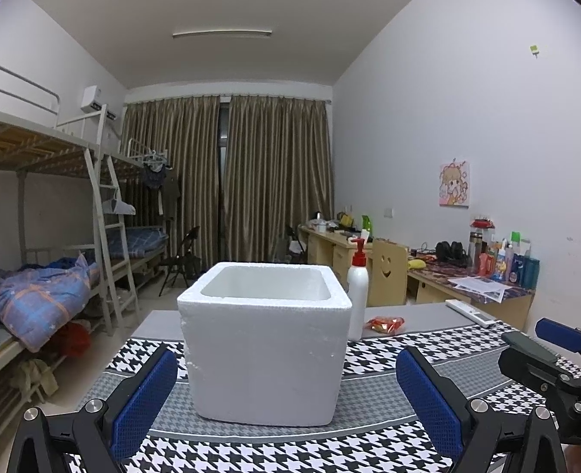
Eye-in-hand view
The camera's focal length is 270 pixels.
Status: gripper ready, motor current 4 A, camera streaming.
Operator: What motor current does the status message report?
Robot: The reported motor current is 4 A.
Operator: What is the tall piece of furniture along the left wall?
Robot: It is a metal bunk bed with a ladder.
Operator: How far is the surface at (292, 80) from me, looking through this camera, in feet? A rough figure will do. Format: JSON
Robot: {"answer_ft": 13}
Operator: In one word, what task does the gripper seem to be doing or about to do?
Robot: Grasping
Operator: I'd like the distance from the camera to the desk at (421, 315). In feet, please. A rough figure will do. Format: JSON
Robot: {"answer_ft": 2}
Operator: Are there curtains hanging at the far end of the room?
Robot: Yes, there are.
